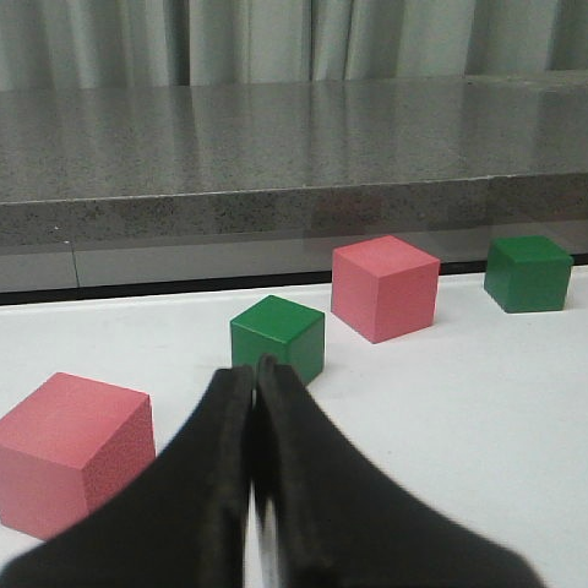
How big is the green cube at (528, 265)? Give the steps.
Actual size ~ 6.4 cm
Opposite edges: (528, 237), (528, 311)
Size in pixels = 311 - 237 = 74 px
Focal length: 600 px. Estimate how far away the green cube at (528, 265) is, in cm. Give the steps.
Depth = focal length * actual size / size in pixels = 600 * 6.4 / 74 = 51.9 cm
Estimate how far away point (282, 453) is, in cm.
8.0
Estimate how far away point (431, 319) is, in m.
0.48
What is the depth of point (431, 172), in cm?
54.4
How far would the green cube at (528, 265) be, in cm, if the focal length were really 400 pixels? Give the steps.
Depth = focal length * actual size / size in pixels = 400 * 6.4 / 74 = 34.6 cm
